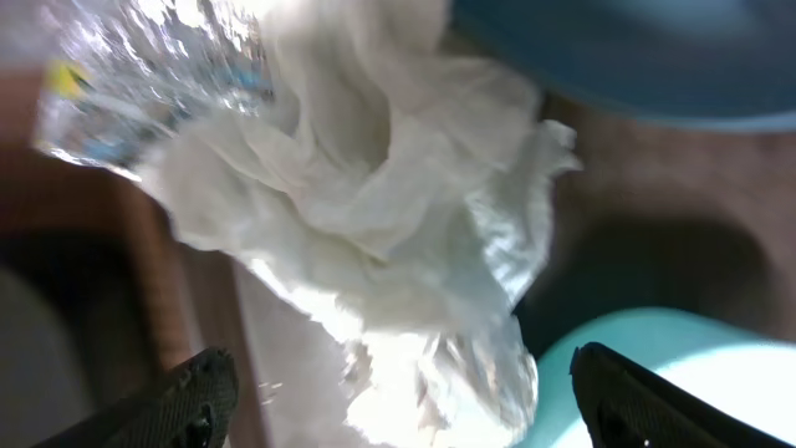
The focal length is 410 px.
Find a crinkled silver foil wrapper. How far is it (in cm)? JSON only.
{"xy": [167, 55], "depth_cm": 9.9}
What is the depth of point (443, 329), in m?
0.104
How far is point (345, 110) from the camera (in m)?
0.095
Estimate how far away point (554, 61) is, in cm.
9.4
